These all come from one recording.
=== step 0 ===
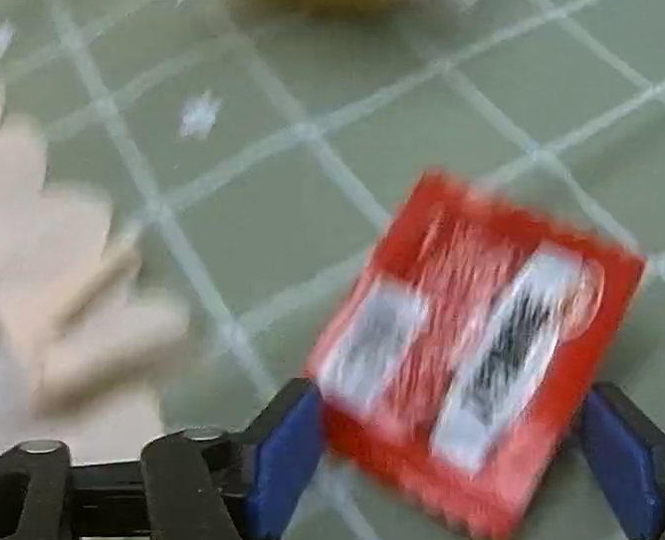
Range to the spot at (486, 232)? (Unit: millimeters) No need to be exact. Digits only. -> 167
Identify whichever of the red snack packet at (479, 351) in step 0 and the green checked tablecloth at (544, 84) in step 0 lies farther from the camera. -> green checked tablecloth
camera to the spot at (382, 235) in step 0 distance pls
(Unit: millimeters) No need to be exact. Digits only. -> 195
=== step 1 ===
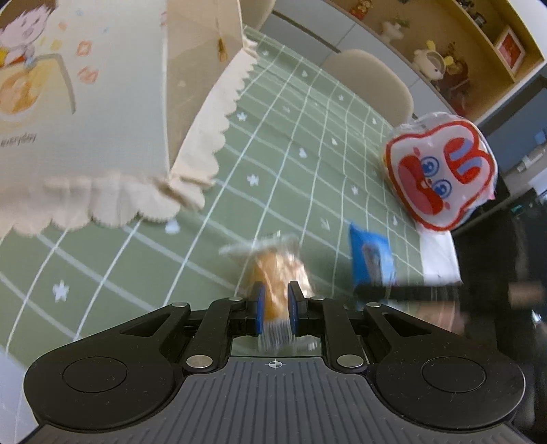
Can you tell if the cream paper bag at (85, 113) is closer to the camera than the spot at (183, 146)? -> Yes.
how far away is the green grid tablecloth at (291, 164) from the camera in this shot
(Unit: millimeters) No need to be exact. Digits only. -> 325
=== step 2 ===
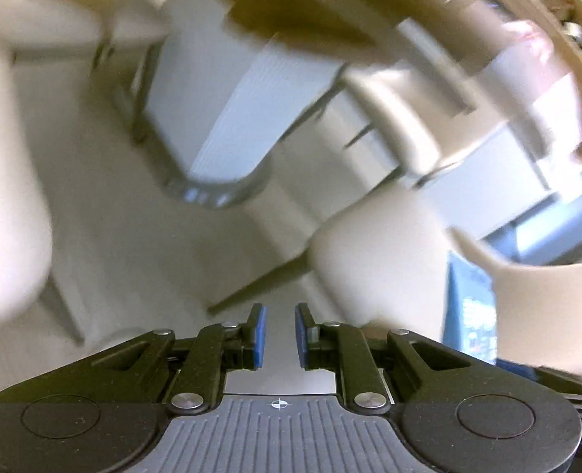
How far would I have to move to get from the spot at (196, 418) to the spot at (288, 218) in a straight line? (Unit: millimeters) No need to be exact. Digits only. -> 1074
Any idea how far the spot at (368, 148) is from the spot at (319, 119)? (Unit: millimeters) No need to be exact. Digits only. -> 367
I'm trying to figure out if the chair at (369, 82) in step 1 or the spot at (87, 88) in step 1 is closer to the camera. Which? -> spot at (87, 88) in step 1
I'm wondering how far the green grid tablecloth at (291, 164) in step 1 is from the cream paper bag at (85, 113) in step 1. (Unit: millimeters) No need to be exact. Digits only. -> 247
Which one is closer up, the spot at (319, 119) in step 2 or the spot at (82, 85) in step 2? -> spot at (82, 85) in step 2
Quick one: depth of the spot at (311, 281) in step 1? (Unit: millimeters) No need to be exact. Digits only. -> 254
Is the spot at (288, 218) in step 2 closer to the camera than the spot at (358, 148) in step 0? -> No.
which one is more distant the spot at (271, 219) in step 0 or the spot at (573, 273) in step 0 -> spot at (271, 219) in step 0
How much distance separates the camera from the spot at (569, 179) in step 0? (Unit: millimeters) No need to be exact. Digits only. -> 199
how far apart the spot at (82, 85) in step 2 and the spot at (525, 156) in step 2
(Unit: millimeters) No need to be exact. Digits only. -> 2057
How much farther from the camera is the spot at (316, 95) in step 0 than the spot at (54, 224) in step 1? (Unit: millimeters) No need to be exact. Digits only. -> 80
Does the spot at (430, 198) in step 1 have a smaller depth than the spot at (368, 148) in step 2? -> Yes.
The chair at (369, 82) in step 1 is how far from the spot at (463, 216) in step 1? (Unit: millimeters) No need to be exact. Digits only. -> 665
